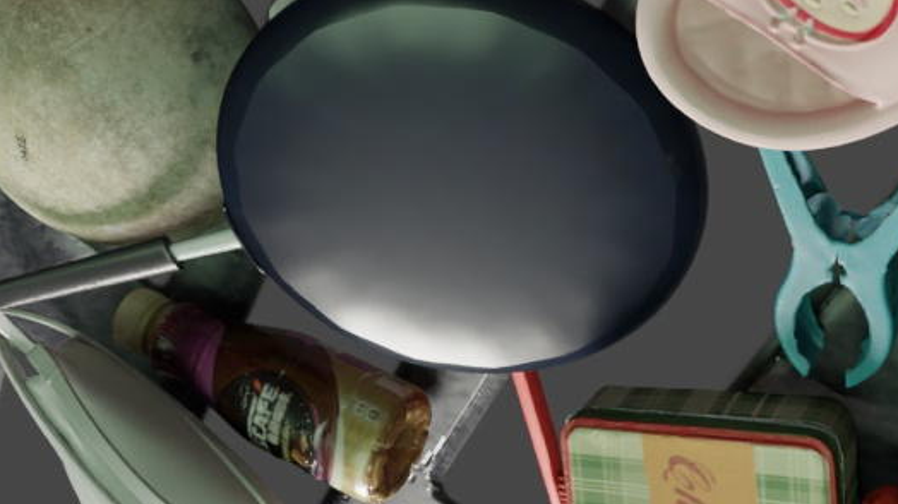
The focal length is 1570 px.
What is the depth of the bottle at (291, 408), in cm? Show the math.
Edge pixels: (114, 312), (421, 458)
True size ≈ 16.6 cm
Size in pixels = √((421 − 114)² + (458 − 312)²) = 340 px
Depth = focal length × true size ÷ size in pixels = 1570 × 16.6 ÷ 340 = 76.7 cm
